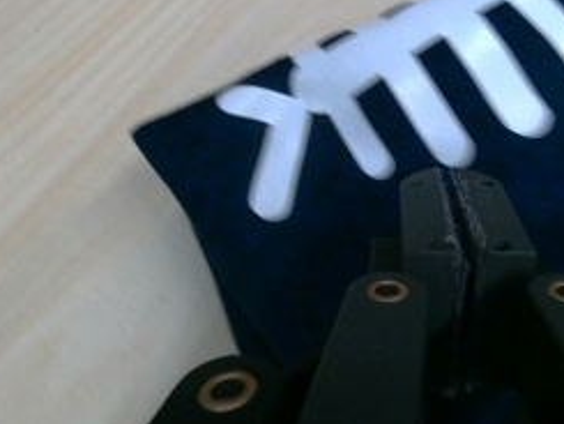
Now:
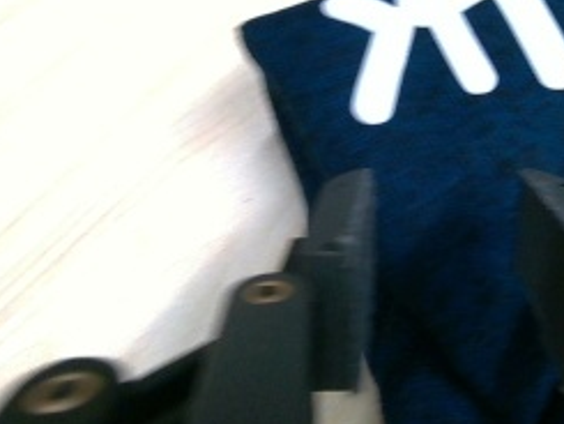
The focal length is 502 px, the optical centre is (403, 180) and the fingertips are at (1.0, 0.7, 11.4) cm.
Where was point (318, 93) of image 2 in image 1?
[215, 192]
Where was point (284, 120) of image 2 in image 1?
[190, 217]
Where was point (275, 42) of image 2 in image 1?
[170, 144]
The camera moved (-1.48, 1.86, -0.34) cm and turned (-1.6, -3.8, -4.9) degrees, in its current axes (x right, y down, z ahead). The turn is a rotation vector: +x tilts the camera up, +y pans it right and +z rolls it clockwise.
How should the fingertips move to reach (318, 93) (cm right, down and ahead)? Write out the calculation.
Match in image 1: (215, 192)
Lens distortion: small
Corrected for the turn = (215, 192) rotated by (1.6, 3.8, 4.9) degrees = (252, 164)
Disparity in y = 164 - 93 = 71 px
Pixels from centre = 164 - 180 = -16 px
Depth = (focal length × move down - pixels from centre × move ahead) / disparity = (502 × 1.86 - (-16) × (-0.34)) / 71 = (933.72 - 5.44) / 71 = 928.28 / 71 = 13.1 cm
Right of the camera = (x - centre x) × depth / focal length = (318 - 403) × 13.1 / 502 = -2.2 cm
Down from the camera = (y - centre y) × depth / focal length = (93 - 180) × 13.1 / 502 = -2.3 cm
Offset = (right, down, depth) - fingertips = (-2.2, -2.3, 13.1) - (1.0, 0.7, 11.4) = (-3.2, -3.0, 1.7) cm
If I closed now, would that point be between the fingertips? no
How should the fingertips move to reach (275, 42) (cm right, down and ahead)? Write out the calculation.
Match in image 1: (170, 144)
Lens distortion: small
Corrected for the turn = (170, 144) rotated by (1.6, 3.8, 4.9) degrees = (213, 113)
Disparity in y = 113 - 42 = 71 px
Pixels from centre = 113 - 180 = -67 px
Depth = (focal length × move down - pixels from centre × move ahead) / disparity = (502 × 1.86 - (-67) × (-0.34)) / 71 = (933.72 - 22.78) / 71 = 910.94 / 71 = 12.8 cm
Right of the camera = (x - centre x) × depth / focal length = (275 - 403) × 12.8 / 502 = -3.3 cm
Down from the camera = (y - centre y) × depth / focal length = (42 - 180) × 12.8 / 502 = -3.5 cm
Offset = (right, down, depth) - fingertips = (-3.3, -3.5, 12.8) - (1.0, 0.7, 11.4) = (-4.3, -4.2, 1.4) cm
If I closed now, would that point be between the fingertips? no
